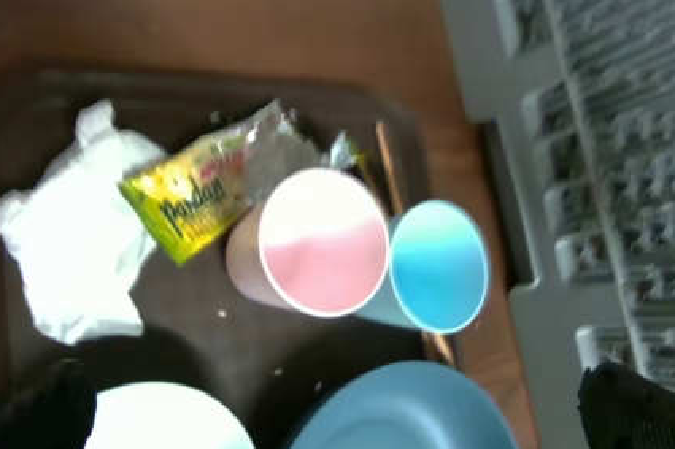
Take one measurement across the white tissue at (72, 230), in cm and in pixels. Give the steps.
Real size ≈ 12.3 cm
Edges: (60, 341), (85, 111)
Size in pixels = √((85 − 60)² + (341 − 111)²) = 231 px
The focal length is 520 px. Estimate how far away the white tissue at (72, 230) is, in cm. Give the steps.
Distance from the camera = focal length × real size ÷ size in pixels = 520 × 12.3 ÷ 231 = 27.7 cm
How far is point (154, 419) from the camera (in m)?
0.255
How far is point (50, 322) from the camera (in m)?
0.263
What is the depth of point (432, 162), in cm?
43.6
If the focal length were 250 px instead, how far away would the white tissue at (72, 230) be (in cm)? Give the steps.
Distance from the camera = focal length × real size ÷ size in pixels = 250 × 12.3 ÷ 231 = 13.3 cm
